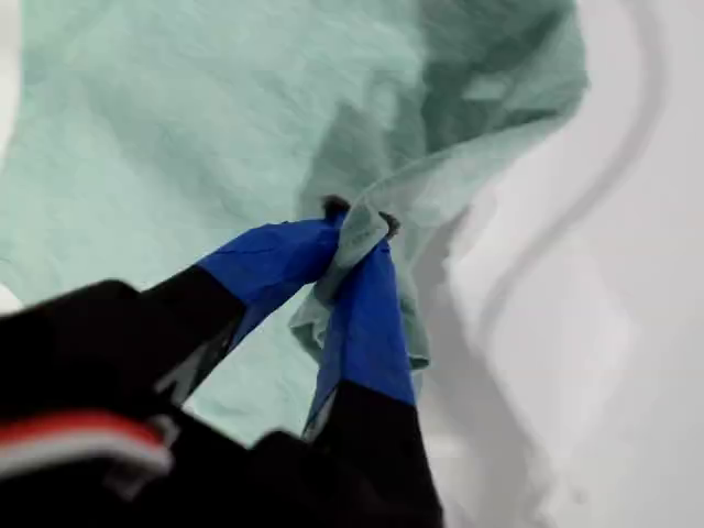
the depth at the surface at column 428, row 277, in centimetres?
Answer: 23.5 cm
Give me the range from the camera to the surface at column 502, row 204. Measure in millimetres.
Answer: 214 mm
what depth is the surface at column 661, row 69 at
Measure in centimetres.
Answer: 18.4 cm
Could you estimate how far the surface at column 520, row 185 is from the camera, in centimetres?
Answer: 20.9 cm
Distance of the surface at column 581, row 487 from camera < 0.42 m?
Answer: Yes
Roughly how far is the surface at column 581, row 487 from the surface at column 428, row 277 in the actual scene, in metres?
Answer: 0.112 m
